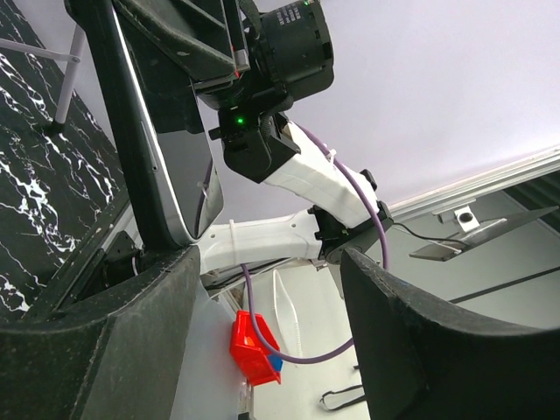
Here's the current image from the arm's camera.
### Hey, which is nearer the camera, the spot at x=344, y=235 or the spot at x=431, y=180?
The spot at x=344, y=235 is nearer the lens.

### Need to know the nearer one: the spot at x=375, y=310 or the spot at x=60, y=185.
The closer one is the spot at x=375, y=310.

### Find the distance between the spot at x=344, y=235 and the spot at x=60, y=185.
Looks like 16.7 inches.

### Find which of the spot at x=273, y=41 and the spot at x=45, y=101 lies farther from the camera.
The spot at x=45, y=101.

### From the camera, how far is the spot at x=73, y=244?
Approximately 19.1 inches.

